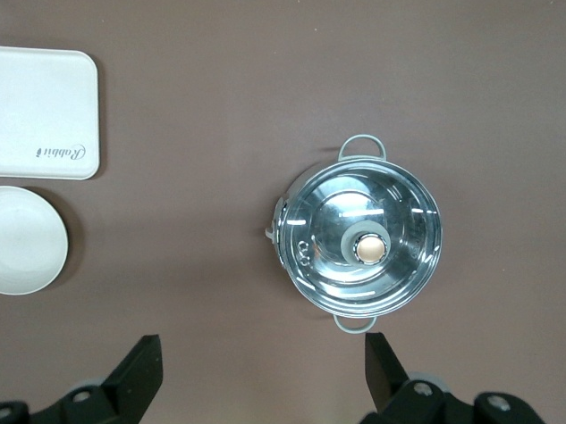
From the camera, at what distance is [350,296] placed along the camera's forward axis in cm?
53.2

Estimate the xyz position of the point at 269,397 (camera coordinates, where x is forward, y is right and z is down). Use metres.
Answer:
(0.669, -0.026, 0.363)

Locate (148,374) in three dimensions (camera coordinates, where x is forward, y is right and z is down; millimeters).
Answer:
(135, -53, 64)

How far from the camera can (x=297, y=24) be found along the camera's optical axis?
1.959ft

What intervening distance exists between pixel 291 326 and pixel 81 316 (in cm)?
39.5

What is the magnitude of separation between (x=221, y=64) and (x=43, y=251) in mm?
464

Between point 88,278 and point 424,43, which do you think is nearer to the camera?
point 424,43

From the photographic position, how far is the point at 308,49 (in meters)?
0.60

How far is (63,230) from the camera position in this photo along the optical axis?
619 mm

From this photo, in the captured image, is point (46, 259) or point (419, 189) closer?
point (419, 189)

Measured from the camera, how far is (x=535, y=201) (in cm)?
63.2

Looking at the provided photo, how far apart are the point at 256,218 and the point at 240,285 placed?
13.0cm

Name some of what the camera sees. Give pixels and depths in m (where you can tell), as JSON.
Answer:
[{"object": "tray", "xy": [43, 114], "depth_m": 0.605}, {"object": "glass lid", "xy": [360, 238]}, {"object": "plate", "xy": [24, 238], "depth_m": 0.624}]

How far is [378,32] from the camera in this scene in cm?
59.9

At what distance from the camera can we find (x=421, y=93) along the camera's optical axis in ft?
2.00

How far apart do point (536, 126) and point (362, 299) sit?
0.45m

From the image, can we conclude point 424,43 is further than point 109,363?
No

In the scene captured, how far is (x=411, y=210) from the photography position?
1.797ft
